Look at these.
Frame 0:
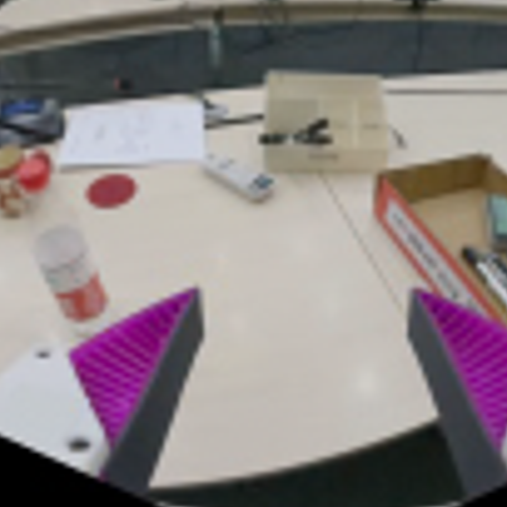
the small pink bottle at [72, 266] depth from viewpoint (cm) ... 44.1
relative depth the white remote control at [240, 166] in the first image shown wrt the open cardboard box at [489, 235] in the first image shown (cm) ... 11.5
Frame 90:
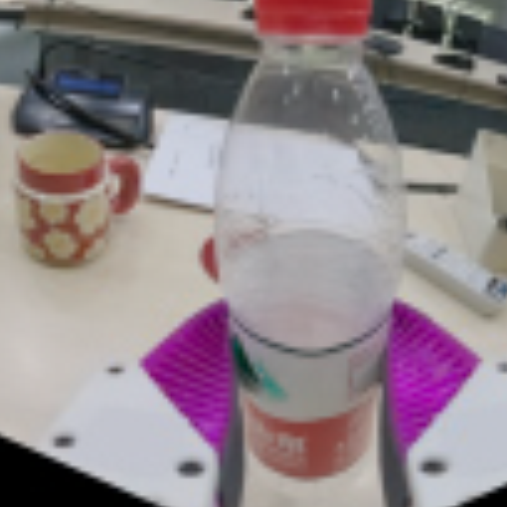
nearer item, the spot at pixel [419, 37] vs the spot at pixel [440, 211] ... spot at pixel [440, 211]
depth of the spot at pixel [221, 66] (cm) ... 184.6
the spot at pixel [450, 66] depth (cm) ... 166.0
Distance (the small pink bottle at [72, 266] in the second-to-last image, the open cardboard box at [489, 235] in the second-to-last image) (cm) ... 57.9
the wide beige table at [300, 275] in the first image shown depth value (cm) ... 57.9
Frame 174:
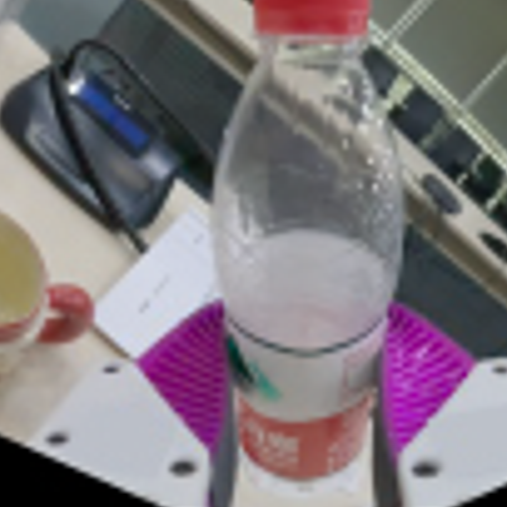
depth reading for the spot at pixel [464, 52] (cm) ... 427.9
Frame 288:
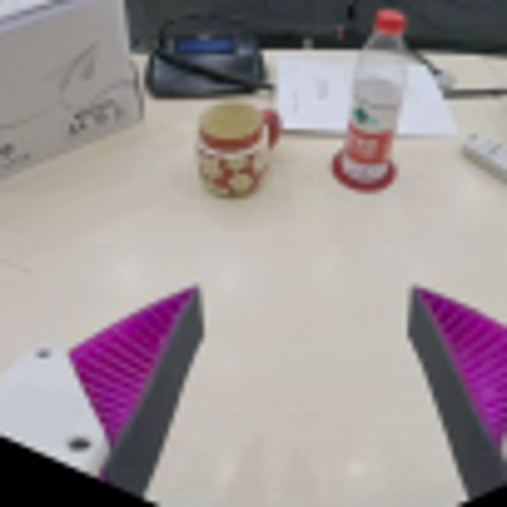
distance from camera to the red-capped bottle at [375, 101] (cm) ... 45.2
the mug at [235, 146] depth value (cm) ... 48.6
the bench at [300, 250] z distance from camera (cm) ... 49.6
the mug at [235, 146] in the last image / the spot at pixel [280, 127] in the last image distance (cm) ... 12.1
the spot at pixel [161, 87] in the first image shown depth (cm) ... 226.2
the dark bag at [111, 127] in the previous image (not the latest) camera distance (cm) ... 42.8
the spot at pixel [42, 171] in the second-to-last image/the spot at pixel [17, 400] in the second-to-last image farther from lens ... spot at pixel [42, 171] in the second-to-last image
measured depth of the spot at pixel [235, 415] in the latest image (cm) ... 38.4
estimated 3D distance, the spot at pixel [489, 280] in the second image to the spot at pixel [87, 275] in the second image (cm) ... 38.6
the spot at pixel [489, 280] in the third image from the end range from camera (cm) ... 40.5
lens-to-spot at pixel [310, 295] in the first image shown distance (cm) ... 55.2
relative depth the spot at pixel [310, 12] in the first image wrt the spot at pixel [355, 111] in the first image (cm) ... 101.2
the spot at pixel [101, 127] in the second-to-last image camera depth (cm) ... 42.4
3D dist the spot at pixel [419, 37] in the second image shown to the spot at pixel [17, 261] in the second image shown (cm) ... 591.4
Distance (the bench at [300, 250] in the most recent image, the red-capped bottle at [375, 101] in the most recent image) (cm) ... 19.0
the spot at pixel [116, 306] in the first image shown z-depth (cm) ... 54.4
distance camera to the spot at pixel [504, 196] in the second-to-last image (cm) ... 518.6
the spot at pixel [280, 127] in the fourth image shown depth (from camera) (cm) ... 57.9
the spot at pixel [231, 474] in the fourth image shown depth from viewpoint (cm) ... 34.8
